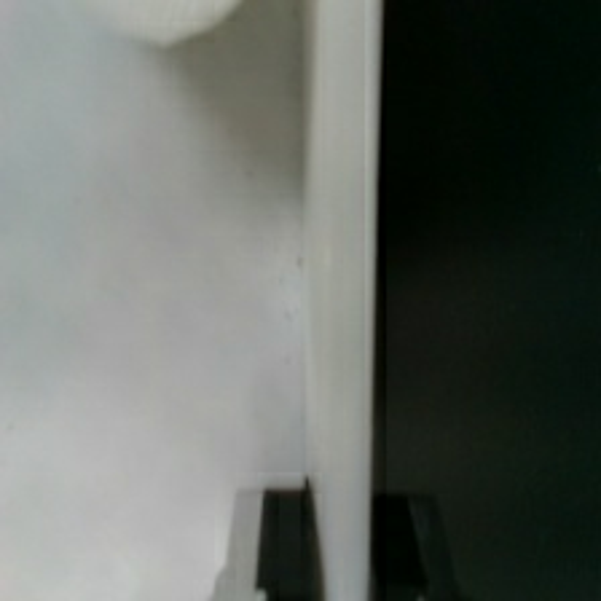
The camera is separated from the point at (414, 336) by 0.11 m.
